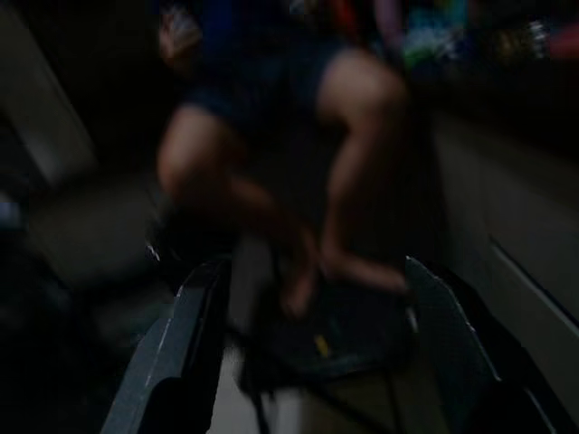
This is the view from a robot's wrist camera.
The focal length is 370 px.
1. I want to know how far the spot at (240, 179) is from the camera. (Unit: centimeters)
roughly 80.7 cm
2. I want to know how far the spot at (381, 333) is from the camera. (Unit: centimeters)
roughly 71.1 cm
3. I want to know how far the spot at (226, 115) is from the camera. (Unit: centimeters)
roughly 84.2 cm
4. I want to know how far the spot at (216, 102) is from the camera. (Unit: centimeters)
roughly 84.3 cm
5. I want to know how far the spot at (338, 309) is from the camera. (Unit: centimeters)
roughly 81.4 cm
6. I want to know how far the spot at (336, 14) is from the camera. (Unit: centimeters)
roughly 109.7 cm
